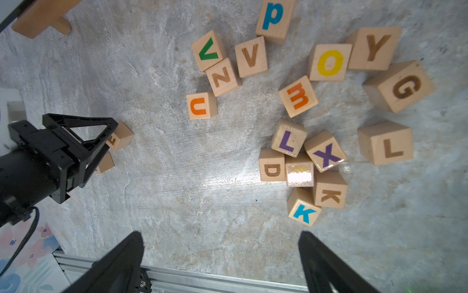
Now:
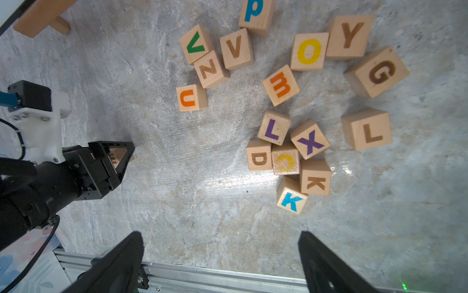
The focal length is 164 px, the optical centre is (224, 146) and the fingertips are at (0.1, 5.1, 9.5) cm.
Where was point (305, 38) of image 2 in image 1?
[326, 49]
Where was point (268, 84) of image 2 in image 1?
[284, 95]
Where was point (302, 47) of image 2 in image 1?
[323, 59]
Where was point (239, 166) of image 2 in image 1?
[249, 174]
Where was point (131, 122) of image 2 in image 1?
[136, 127]
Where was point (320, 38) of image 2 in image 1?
[343, 49]
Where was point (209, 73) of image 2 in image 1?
[222, 82]
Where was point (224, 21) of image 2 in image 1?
[238, 26]
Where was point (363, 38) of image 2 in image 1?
[388, 51]
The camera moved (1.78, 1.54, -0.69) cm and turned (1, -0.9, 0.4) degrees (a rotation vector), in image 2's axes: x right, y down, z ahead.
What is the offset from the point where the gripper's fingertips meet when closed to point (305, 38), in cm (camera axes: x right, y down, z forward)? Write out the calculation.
Match in image 1: (326, 49)
Lens distortion: small
With the camera's turn undone = (326, 49) rotated by (-1, 0.9, -0.4) degrees = (328, 51)
Parallax in x = 328 − 305 = 23 px
Pixels from centre = 328 − 224 = 104 px
Depth = (focal length × move right − pixels from centre × move ahead) / parallax = (164 × 1.78 − 104 × (-0.69)) / 23 = (291.92 − (-71.76)) / 23 = 363.68 / 23 = 15.8 cm
Right of the camera ≈ 7.9 cm
Down from the camera ≈ -9.7 cm
From the fingertips = (right, down, depth) − fingertips = (7.9, -9.7, 15.8) − (0.1, 5.1, 9.5) = (7.8, -14.8, 6.3) cm
Between the fingers? no
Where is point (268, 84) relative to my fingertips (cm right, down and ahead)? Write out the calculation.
Match in image 1: (284, 95)
Lens distortion: small
With the camera's turn undone = (284, 95) rotated by (-1, 0.9, -0.4) degrees = (286, 97)
Parallax in x = 286 − 268 = 18 px
Pixels from centre = 286 − 224 = 62 px
Depth = (focal length × move right − pixels from centre × move ahead) / parallax = (164 × 1.78 − 62 × (-0.69)) / 18 = (291.92 − (-42.78)) / 18 = 334.7 / 18 = 18.6 cm
Right of the camera ≈ 5.0 cm
Down from the camera ≈ -6.5 cm
From the fingertips = (right, down, depth) − fingertips = (5.0, -6.5, 18.6) − (0.1, 5.1, 9.5) = (4.9, -11.6, 9.1) cm
Between the fingers? no
